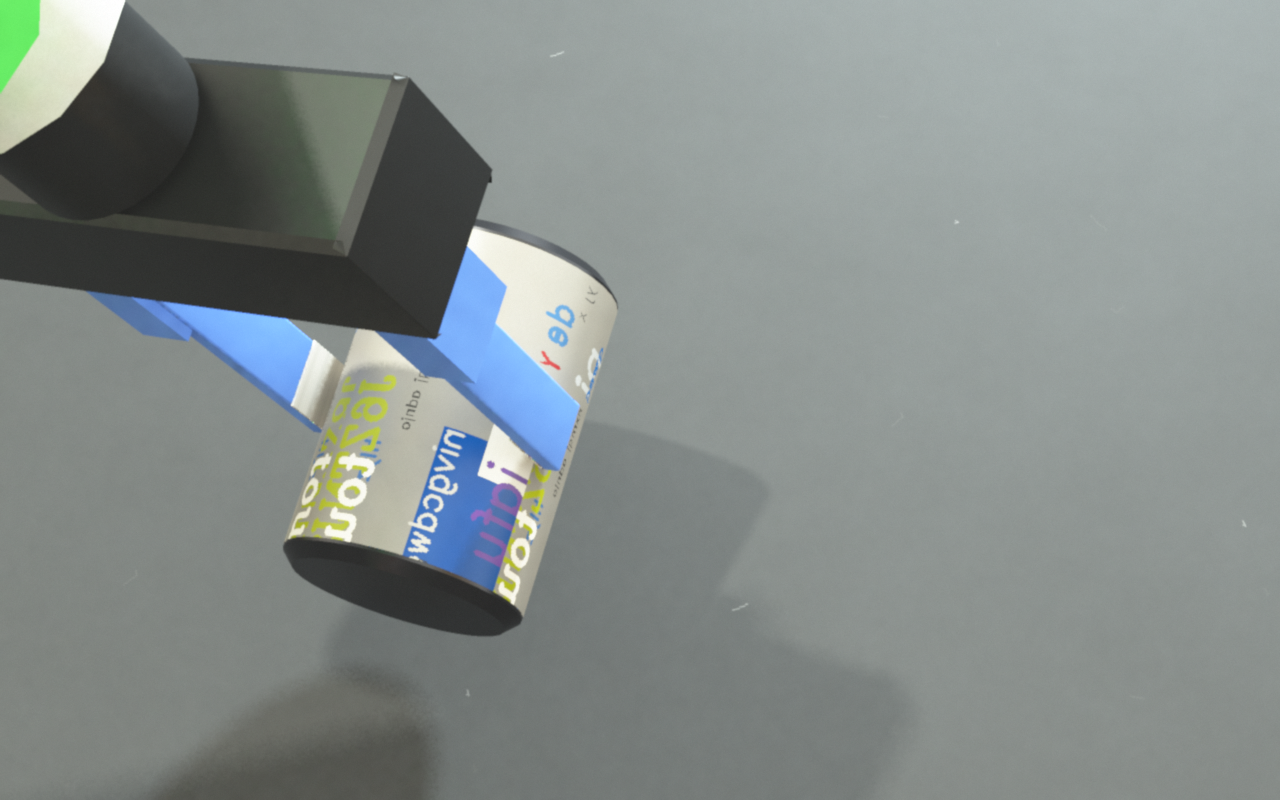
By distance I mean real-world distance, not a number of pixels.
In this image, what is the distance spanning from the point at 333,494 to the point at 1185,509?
297 mm

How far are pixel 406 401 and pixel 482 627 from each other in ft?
0.244

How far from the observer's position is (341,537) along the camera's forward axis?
2.291ft

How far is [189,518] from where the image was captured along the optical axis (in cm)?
82.5

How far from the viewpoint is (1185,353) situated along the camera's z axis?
34.16 inches

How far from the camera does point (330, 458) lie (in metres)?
0.715

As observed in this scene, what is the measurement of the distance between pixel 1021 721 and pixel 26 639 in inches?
12.63

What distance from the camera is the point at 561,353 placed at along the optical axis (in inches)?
28.53

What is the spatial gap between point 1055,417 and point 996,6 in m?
0.206

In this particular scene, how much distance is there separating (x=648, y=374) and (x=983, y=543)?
0.435ft

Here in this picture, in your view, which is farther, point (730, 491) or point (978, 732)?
point (730, 491)

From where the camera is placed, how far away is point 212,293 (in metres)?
0.603

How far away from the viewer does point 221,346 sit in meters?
0.696

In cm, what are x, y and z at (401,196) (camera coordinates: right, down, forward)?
(-5.5, -4.7, 56.4)

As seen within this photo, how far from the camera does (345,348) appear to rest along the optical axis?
2.856 feet

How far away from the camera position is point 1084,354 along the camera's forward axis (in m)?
0.868

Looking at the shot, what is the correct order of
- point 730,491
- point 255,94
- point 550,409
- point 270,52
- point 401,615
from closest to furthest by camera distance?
point 255,94 → point 550,409 → point 401,615 → point 730,491 → point 270,52

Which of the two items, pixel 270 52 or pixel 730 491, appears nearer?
pixel 730 491

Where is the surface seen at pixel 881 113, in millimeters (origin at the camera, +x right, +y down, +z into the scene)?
(92, -110, 941)

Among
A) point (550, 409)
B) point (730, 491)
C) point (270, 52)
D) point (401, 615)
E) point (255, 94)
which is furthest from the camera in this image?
point (270, 52)

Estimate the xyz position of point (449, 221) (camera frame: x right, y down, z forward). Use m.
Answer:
(-0.045, -0.042, 0.585)

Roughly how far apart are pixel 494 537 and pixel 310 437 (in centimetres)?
16.0
